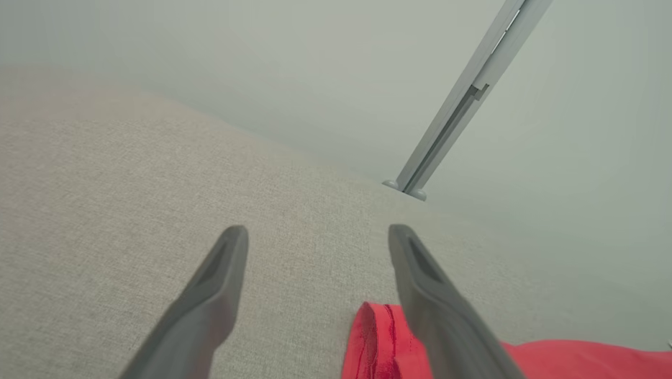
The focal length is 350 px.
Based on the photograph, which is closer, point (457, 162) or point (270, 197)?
point (270, 197)

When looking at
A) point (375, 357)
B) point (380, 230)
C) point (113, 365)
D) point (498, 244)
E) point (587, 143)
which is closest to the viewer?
point (113, 365)

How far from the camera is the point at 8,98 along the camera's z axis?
0.309m

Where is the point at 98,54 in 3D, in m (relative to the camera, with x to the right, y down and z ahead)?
(-0.432, -0.245, 0.616)

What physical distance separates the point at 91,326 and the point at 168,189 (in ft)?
0.425

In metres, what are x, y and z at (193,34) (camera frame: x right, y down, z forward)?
(-0.249, -0.271, 0.605)

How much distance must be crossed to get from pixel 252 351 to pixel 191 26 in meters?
0.577

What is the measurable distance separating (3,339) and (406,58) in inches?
24.93

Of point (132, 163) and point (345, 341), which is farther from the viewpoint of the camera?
point (132, 163)

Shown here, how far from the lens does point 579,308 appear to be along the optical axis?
415mm

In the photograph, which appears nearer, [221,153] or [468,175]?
[221,153]

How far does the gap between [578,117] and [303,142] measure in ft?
1.783

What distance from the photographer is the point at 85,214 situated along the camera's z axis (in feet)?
0.781

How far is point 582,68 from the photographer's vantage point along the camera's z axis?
655 mm

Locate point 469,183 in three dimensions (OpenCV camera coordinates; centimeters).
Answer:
(29.3, -1.3, 79.8)

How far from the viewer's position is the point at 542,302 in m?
0.383

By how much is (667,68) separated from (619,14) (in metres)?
0.152

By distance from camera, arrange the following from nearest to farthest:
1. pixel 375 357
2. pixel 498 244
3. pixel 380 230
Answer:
1. pixel 375 357
2. pixel 380 230
3. pixel 498 244

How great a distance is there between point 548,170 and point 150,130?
2.502ft

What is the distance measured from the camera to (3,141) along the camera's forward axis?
26.3 centimetres

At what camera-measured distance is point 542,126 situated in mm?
718

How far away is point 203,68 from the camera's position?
0.637 metres

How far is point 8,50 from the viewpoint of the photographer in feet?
1.989
